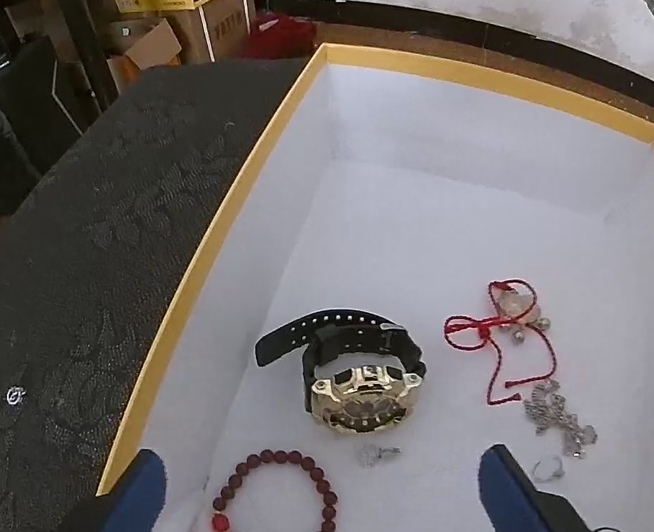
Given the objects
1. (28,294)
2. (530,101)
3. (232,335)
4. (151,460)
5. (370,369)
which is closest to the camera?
(151,460)

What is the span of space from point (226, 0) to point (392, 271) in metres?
1.234

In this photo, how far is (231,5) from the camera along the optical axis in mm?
1181

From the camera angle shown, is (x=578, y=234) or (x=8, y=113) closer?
(x=578, y=234)

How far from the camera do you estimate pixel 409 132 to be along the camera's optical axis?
12.39 inches

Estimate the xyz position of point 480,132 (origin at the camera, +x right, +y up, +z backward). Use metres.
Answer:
(0.109, 0.098, -0.295)

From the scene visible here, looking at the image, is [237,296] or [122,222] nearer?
[237,296]

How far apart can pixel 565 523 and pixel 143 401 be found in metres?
0.139

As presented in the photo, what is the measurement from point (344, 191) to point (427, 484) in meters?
0.215

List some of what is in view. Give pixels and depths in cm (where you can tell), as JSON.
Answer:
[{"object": "dark cloth", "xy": [43, 269], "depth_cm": 31.2}, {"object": "gold-faced watch", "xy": [361, 395], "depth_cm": 20.4}, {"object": "small silver charm", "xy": [378, 454], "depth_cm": 22.4}, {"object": "box", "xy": [201, 269], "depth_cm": 17.7}, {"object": "red cord bracelet", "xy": [517, 308]}, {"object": "red bead bracelet", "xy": [275, 507]}]

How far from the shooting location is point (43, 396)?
0.815ft

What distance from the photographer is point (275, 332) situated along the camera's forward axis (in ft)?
0.786

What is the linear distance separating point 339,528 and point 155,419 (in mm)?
117

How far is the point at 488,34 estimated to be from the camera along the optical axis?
1345 mm

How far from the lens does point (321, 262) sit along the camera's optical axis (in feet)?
0.975

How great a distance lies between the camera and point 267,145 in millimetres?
220

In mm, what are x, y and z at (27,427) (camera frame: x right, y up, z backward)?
(-205, -102, -235)

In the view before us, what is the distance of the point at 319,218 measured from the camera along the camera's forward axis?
1.048 feet
